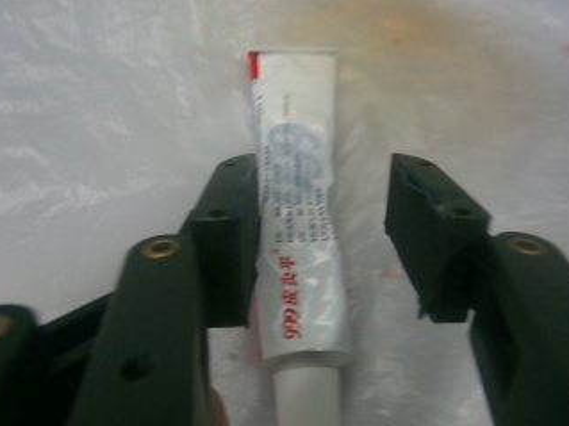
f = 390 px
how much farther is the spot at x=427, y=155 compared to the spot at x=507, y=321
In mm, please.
Estimated 67 millimetres.
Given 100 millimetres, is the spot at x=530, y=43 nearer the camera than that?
no
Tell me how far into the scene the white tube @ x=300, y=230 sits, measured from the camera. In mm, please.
101 millimetres from the camera.
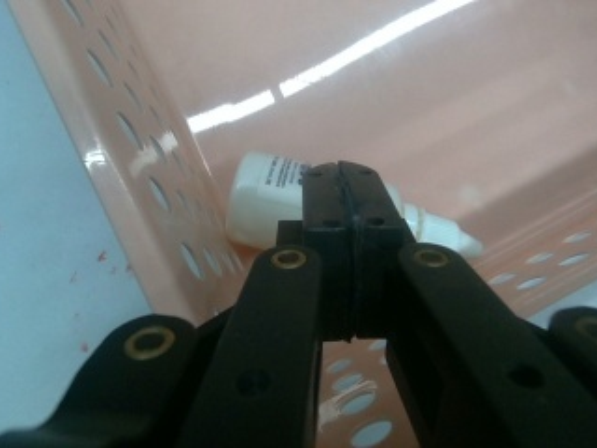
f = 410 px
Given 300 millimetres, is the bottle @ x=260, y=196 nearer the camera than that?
yes
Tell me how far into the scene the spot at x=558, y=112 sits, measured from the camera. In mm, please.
158 millimetres from the camera.
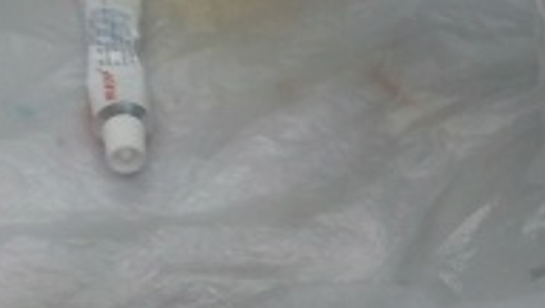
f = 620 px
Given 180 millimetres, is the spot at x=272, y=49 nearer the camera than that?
no
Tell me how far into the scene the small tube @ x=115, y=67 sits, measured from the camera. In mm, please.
241 millimetres from the camera.
